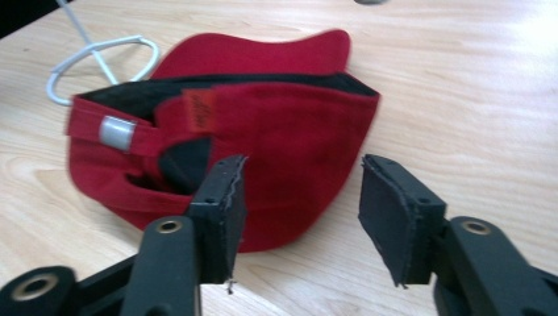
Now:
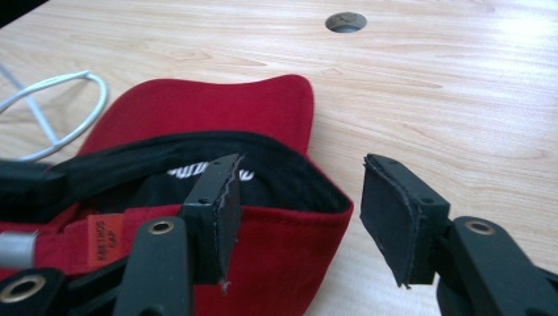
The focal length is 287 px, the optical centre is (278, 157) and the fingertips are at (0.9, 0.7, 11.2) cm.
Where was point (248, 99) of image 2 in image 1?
[289, 51]
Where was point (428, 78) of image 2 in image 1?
[448, 37]
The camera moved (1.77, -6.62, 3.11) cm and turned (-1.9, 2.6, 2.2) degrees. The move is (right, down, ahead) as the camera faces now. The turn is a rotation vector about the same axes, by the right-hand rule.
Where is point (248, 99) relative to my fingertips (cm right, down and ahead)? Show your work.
In image 1: (289, 51)
Lens distortion: small
Corrected for the turn = (289, 51) rotated by (1.9, -2.6, -2.2) degrees = (272, 40)
Shift in y = 40 − 99 = -59 px
Pixels from centre = 40 − 157 = -117 px
Depth = (focal length × move down − pixels from centre × move ahead) ÷ shift = (287 × (-6.62) − (-117) × 3.11) ÷ (-59) = (-1899.94 − (-363.87)) ÷ (-59) = -1536.07 ÷ (-59) = 26.0 cm
Right of the camera = (x − centre x) × depth ÷ focal length = (248 − 278) × 26.0 ÷ 287 = -2.7 cm
Down from the camera = (y − centre y) × depth ÷ focal length = (99 − 157) × 26.0 ÷ 287 = -5.3 cm
Offset = (right, down, depth) − fingertips = (-2.7, -5.3, 26.0) − (0.9, 0.7, 11.2) = (-3.6, -6.0, 14.8) cm
Between the fingers? no
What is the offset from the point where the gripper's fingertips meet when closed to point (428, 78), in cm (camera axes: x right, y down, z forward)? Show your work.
In image 1: (448, 37)
Lens distortion: small
Corrected for the turn = (448, 37) rotated by (1.9, -2.6, -2.2) degrees = (428, 23)
Shift in y = 23 − 78 = -55 px
Pixels from centre = 23 − 157 = -134 px
Depth = (focal length × move down − pixels from centre × move ahead) ÷ shift = (287 × (-6.62) − (-134) × 3.11) ÷ (-55) = (-1899.94 − (-416.74)) ÷ (-55) = -1483.2 ÷ (-55) = 27.0 cm
Right of the camera ≈ 14.3 cm
Down from the camera ≈ -7.5 cm
Offset = (right, down, depth) − fingertips = (14.3, -7.5, 27.0) − (0.9, 0.7, 11.2) = (13.4, -8.2, 15.8) cm
Between the fingers? no
